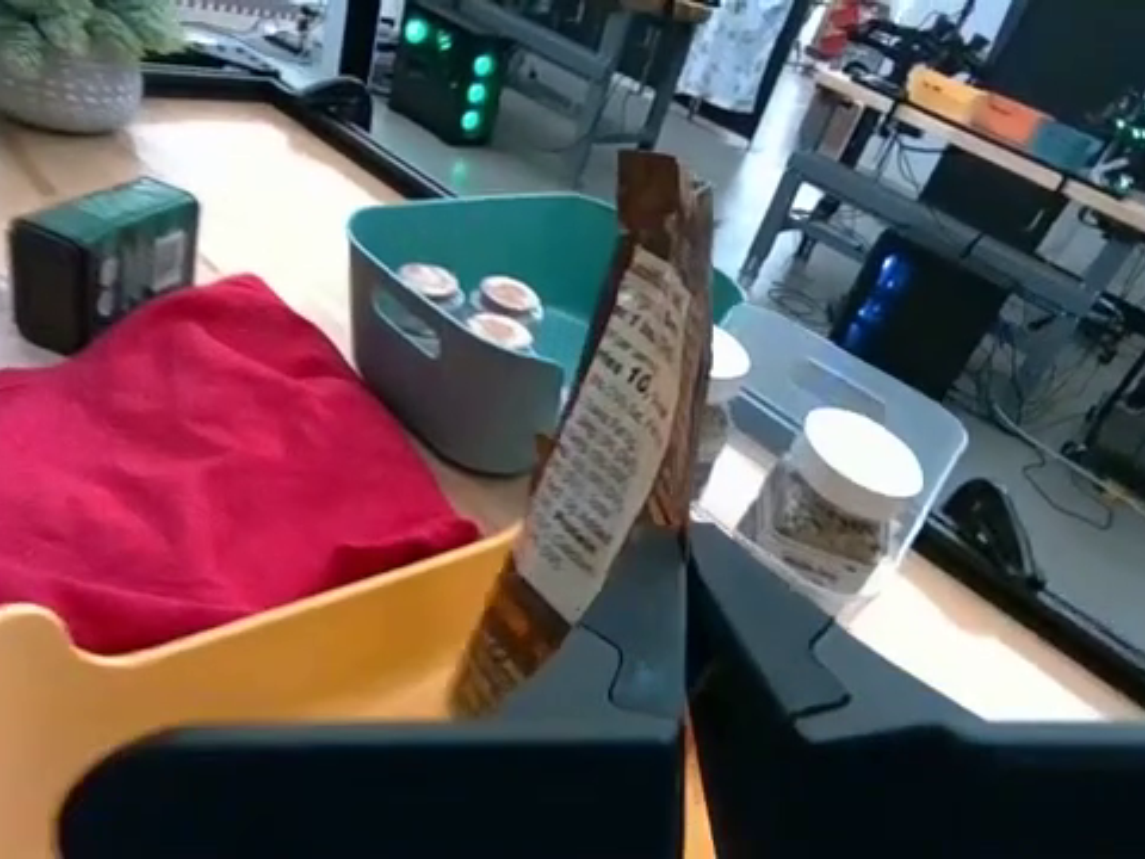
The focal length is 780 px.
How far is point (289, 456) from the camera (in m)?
0.311
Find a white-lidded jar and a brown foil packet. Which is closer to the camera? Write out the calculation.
White-lidded jar: pixel (843, 485), depth ≈ 26.5 cm
Brown foil packet: pixel (614, 468), depth ≈ 11.5 cm
Compare the depths: 11.5 < 26.5
Closer to the camera: brown foil packet
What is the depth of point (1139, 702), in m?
0.406
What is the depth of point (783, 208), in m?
3.658
